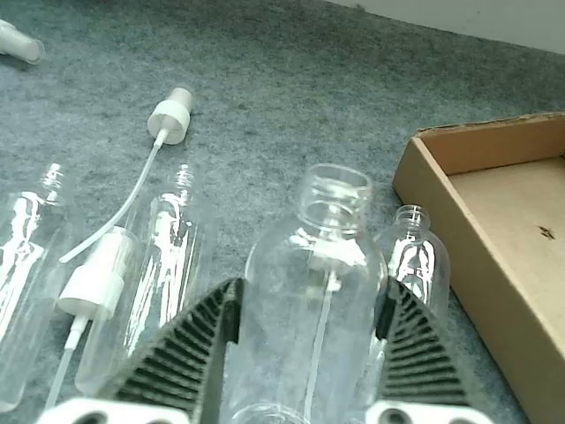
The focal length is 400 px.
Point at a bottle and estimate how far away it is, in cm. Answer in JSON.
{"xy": [316, 269], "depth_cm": 11.9}
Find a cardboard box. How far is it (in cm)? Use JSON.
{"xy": [489, 178], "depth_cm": 27.3}
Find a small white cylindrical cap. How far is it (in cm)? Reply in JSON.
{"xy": [171, 114], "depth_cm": 24.2}
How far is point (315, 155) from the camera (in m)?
0.27
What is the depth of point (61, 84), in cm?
27.6
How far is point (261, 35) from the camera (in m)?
0.35
